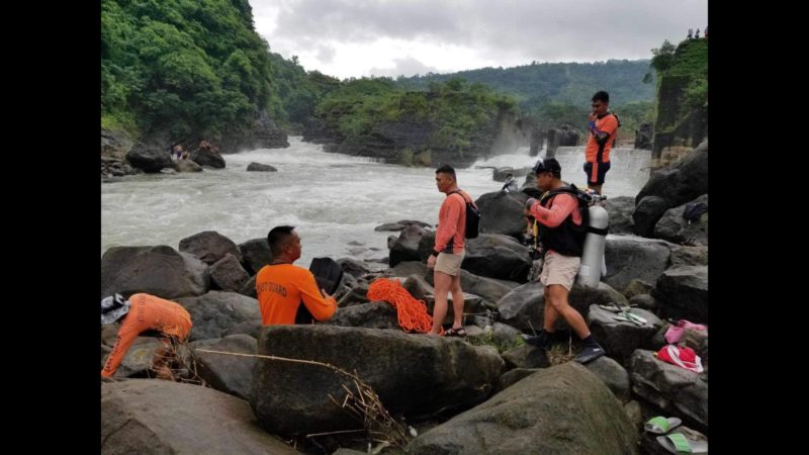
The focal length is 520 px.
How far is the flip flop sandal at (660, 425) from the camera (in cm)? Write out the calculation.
Endpoints: (644, 423), (679, 426)
Actual size ~ 24.7 cm
Size in pixels = sqrt((679 - 644)**2 + (426 - 423)**2) = 35 px
Distance from the camera = focal length * actual size / size in pixels = 520 * 24.7 / 35 = 367.0 cm
